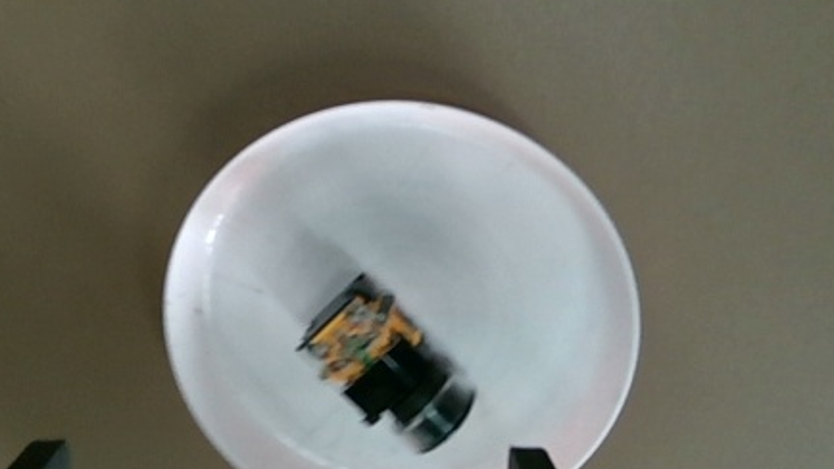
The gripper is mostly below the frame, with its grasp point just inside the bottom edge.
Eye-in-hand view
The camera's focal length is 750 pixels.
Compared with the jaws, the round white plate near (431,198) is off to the right.
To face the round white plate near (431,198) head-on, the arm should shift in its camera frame up.
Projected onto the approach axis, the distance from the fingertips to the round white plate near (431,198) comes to 0.127 metres.
